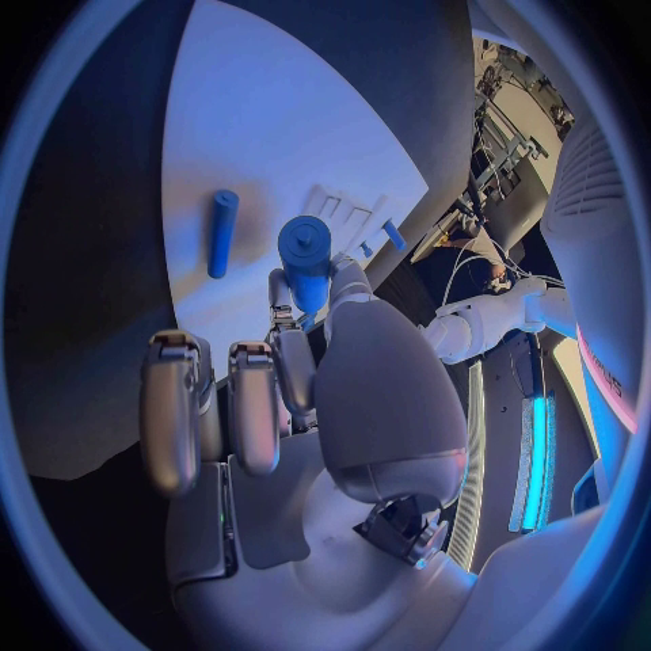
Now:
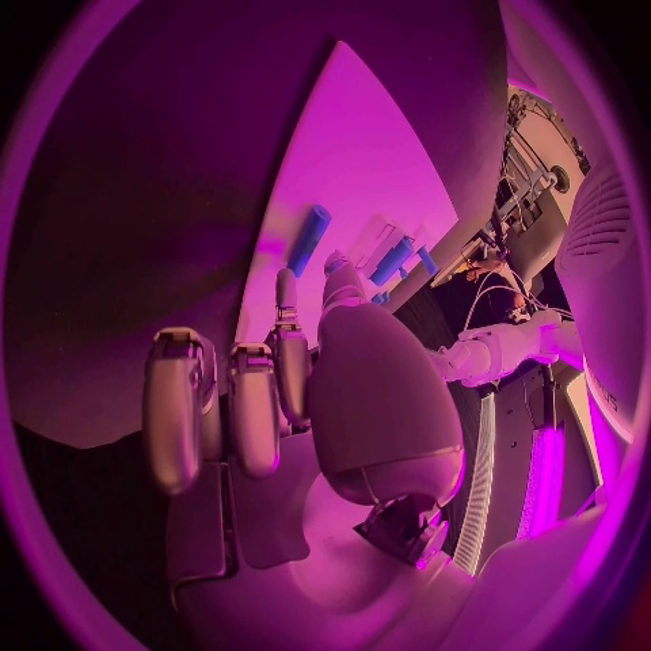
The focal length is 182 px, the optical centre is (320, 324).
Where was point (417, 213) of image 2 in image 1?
[372, 182]
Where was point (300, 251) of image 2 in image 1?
[215, 247]
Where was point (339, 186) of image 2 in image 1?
[250, 161]
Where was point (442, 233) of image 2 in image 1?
[412, 205]
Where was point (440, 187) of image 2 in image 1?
[398, 149]
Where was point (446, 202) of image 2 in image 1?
[411, 168]
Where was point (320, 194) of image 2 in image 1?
[227, 176]
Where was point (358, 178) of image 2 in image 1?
[275, 146]
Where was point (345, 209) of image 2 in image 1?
[267, 187]
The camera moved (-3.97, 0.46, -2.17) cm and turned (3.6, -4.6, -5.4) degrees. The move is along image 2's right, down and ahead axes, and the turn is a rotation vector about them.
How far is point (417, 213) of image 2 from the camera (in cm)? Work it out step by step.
Match in image 1: (372, 182)
Lens distortion: too large to triangulate
Estimated depth ~ 19.4 cm
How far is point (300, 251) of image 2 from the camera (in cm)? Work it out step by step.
Match in image 1: (215, 247)
Lens distortion: too large to triangulate
Estimated depth ~ 12.9 cm
